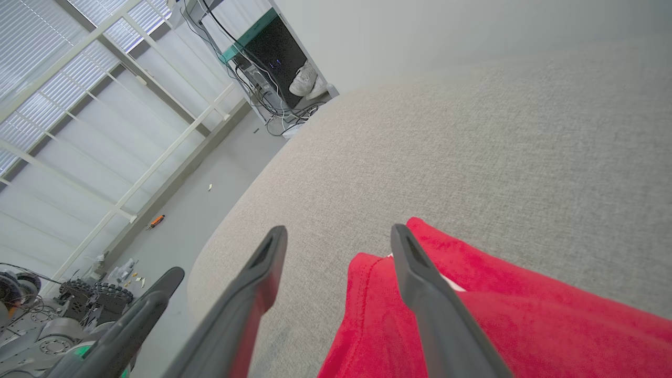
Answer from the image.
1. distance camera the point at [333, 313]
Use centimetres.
20.6
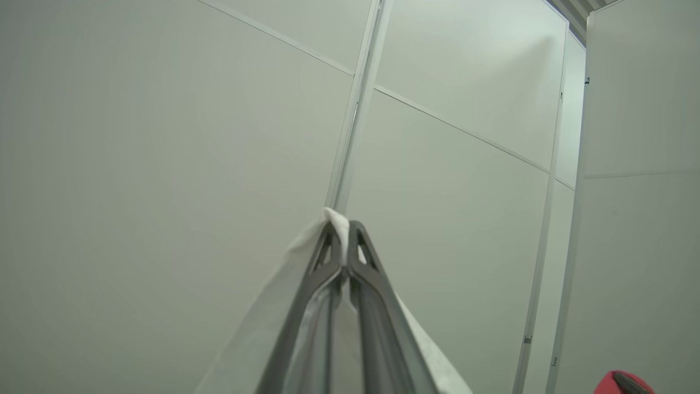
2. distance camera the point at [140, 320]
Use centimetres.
56.2
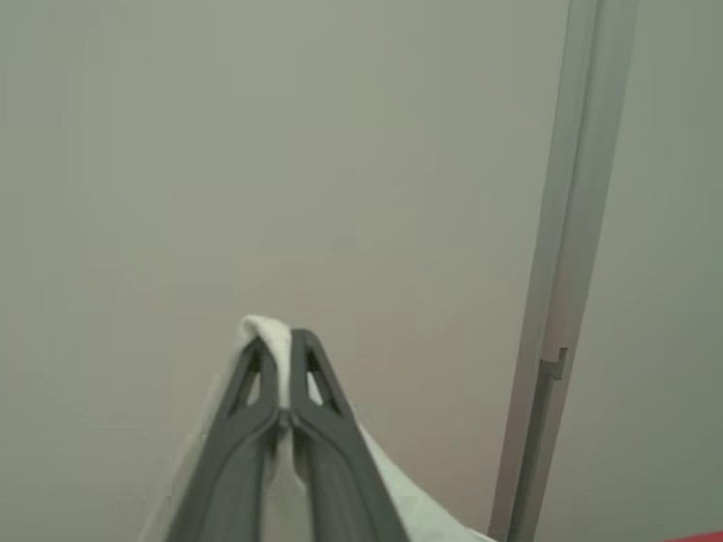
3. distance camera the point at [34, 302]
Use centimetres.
29.6
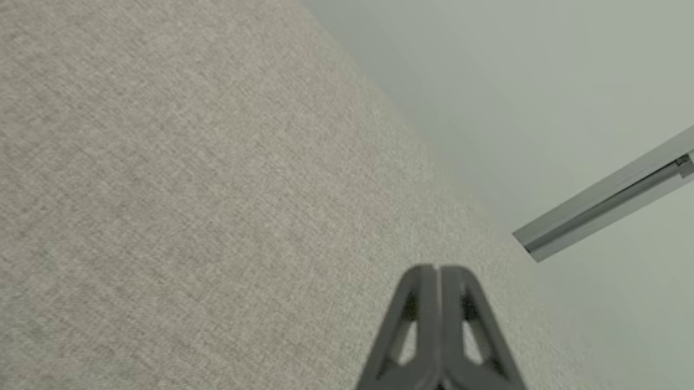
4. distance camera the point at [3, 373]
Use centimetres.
16.2
